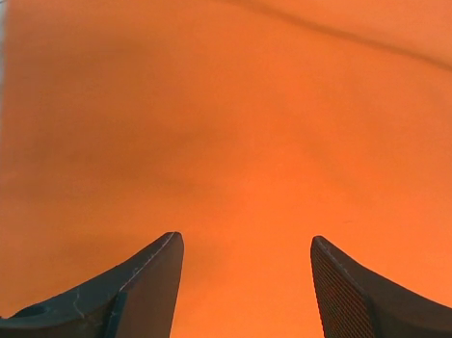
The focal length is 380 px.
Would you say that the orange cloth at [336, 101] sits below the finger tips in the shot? no
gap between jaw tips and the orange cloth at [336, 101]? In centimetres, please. roughly 11.3 cm
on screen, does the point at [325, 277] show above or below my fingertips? below
